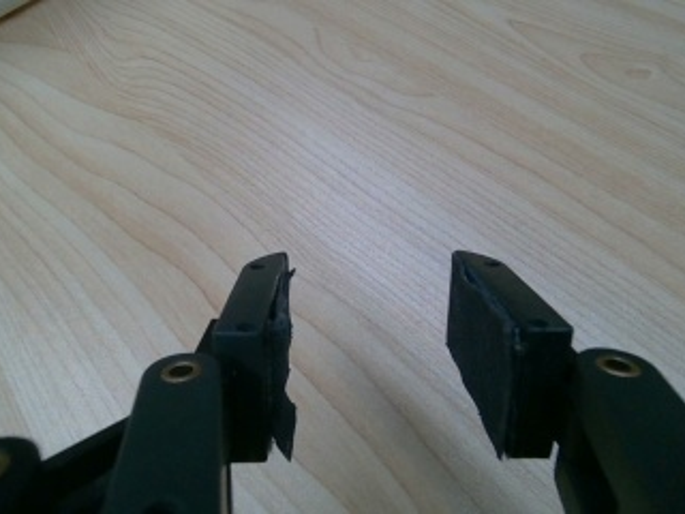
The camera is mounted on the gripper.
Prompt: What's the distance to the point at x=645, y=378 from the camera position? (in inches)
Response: 2.6 inches.

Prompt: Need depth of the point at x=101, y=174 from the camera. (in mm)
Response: 200 millimeters.

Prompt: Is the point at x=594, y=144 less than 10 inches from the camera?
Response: Yes.

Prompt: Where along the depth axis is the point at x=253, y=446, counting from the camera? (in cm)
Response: 7.2 centimeters.

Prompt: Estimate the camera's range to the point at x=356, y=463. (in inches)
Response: 5.2 inches.

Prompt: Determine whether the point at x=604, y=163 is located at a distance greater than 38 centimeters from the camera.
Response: No.

